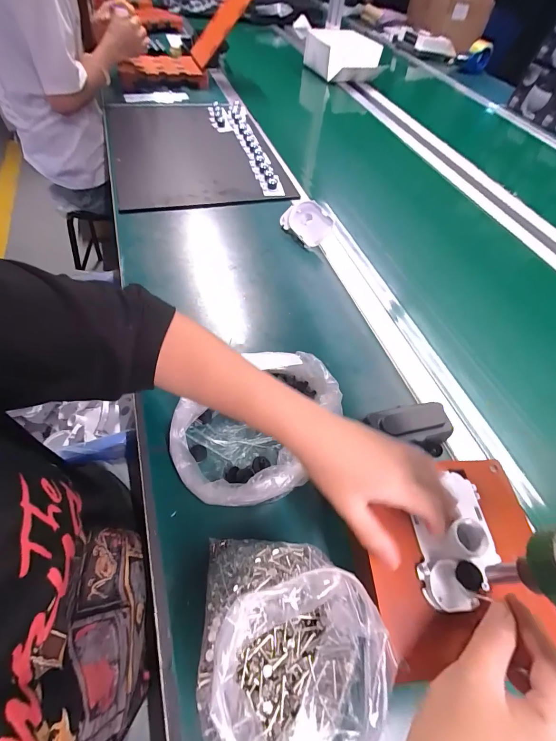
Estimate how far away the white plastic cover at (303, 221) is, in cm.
61.3
